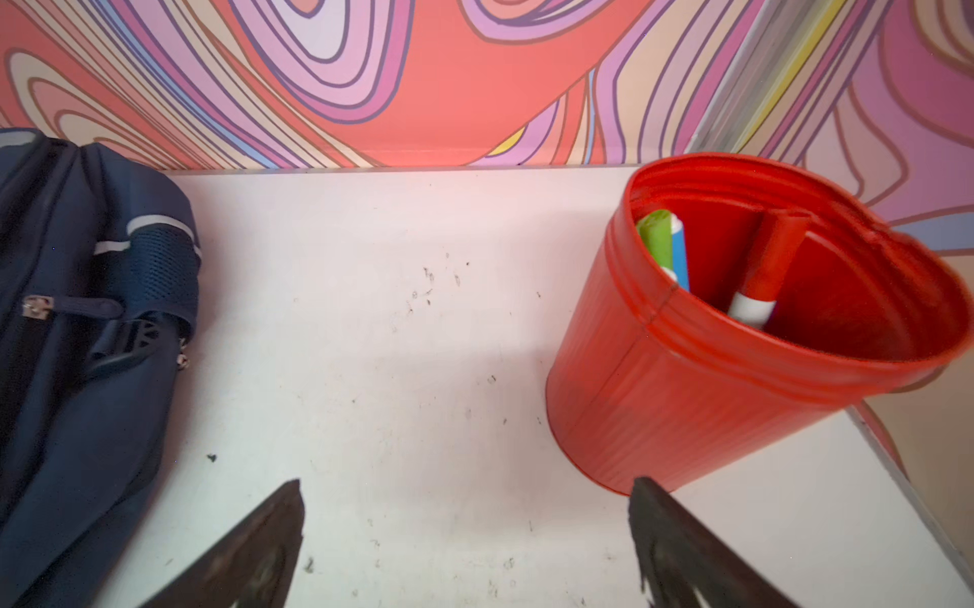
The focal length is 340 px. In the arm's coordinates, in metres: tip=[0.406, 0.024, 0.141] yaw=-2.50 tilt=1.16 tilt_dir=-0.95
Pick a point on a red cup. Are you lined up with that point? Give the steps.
Red cup: pixel (737, 341)
Where the gripper would land if it went straight down: (467, 554)
Error right in the picture ≈ 0.080 m
Error up in the picture ≈ 0.038 m
Picture right, in the arm's axes = (cos(yaw), sin(yaw)) = (cos(-2.50), sin(-2.50)) = (-0.801, -0.598)
Picture up, in the arm's axes = (-sin(yaw), cos(yaw)) = (0.598, -0.801)
Move = error right * picture right + error up * picture up = 0.080 * (-0.801, -0.598) + 0.038 * (0.598, -0.801) = (-0.041, -0.078) m
Goal = tip + move = (0.406, 0.024) + (-0.041, -0.078) = (0.365, -0.054) m
Distance to move = sqrt((-0.041)^2 + (-0.078)^2) = 0.088 m
Lined up (within 0.02 m)? 0.088 >= 0.02, so no
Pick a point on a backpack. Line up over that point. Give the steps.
Backpack: pixel (78, 316)
Where the gripper would land if it went straight down: (467, 554)
Error right in the picture ≈ -0.238 m
Error up in the picture ≈ 0.102 m
Picture right, in the arm's axes = (cos(yaw), sin(yaw)) = (cos(-2.50), sin(-2.50)) = (-0.801, -0.598)
Picture up, in the arm's axes = (-sin(yaw), cos(yaw)) = (0.598, -0.801)
Move = error right * picture right + error up * picture up = -0.238 * (-0.801, -0.598) + 0.102 * (0.598, -0.801) = (0.252, 0.061) m
Goal = tip + move = (0.406, 0.024) + (0.252, 0.061) = (0.658, 0.085) m
Distance to move = sqrt(0.252^2 + 0.061^2) = 0.259 m
Already lined up (within 0.02 m)? 0.259 >= 0.02, so no
